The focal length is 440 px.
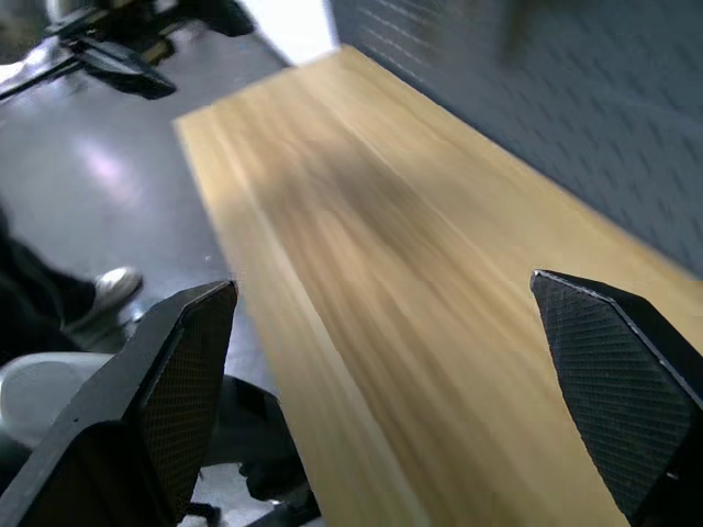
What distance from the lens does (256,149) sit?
0.52m

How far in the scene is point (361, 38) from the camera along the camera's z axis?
2.148 feet

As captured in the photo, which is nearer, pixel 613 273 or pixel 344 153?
pixel 613 273

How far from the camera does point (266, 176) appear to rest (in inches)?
18.91

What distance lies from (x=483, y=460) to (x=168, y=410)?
229 mm

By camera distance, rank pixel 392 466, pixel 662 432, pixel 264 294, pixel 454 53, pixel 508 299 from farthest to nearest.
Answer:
pixel 454 53
pixel 264 294
pixel 508 299
pixel 392 466
pixel 662 432

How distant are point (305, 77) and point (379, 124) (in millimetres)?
194

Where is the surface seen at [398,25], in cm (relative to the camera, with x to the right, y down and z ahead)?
(6.3, -29.9, 54.1)

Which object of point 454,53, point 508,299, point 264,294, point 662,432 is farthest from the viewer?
point 454,53

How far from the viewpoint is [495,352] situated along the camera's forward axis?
28.8 cm

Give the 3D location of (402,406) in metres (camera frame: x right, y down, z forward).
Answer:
(0.035, 0.092, 0.280)

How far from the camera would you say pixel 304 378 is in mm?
312

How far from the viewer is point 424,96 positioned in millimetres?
505

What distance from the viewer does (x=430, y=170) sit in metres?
0.42

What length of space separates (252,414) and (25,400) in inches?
7.83

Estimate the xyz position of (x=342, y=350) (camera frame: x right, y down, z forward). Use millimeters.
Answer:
(-4, 64, 318)

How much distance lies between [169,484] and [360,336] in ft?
0.85

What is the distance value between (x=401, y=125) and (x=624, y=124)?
8.73 inches

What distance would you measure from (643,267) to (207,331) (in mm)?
317

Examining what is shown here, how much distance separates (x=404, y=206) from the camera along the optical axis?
39.5 centimetres

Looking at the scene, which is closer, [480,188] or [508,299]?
[508,299]

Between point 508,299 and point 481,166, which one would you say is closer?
point 508,299

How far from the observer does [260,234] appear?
42.1 cm
